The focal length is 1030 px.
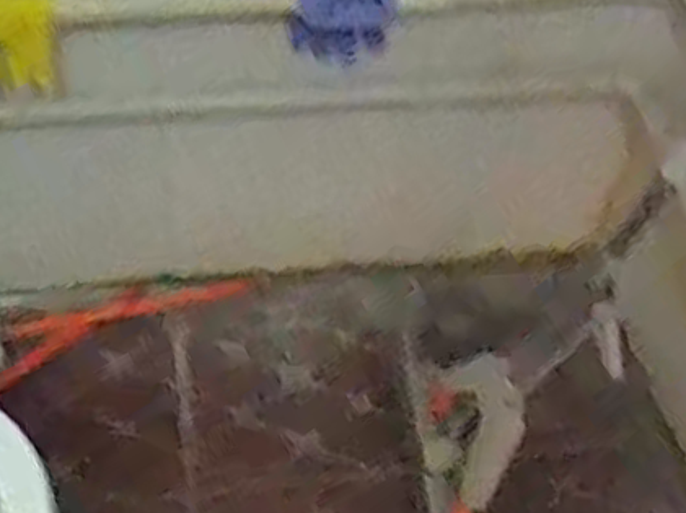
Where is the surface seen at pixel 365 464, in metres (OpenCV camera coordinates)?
(0.028, 0.255, 1.257)

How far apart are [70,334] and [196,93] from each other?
1.298 feet

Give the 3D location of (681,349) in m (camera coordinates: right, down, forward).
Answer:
(0.389, 0.107, 1.199)

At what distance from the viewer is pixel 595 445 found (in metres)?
1.313

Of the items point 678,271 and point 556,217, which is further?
point 556,217

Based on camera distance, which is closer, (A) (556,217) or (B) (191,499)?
(B) (191,499)

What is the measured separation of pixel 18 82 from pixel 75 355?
0.409m

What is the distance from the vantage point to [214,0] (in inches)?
43.55

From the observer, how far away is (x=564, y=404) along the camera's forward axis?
52.66 inches

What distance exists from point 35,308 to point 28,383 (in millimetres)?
105

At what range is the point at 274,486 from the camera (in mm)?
1255

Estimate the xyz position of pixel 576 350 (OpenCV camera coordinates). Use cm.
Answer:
(29.9, 12.2, 133.7)

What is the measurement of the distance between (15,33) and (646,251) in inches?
29.18

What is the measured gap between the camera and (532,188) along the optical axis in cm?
146.0

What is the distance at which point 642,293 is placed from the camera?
1.228 metres

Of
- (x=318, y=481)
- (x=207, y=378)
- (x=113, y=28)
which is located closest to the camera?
(x=113, y=28)

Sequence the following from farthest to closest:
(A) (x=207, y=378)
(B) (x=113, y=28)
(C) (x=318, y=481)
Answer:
(A) (x=207, y=378) → (C) (x=318, y=481) → (B) (x=113, y=28)

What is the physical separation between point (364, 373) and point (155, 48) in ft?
1.685

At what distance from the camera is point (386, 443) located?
1.276 meters

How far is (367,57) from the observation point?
1.173 m

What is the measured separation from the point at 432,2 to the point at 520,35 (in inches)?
12.02

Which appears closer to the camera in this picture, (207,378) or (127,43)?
(127,43)

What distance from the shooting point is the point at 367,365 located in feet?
4.571
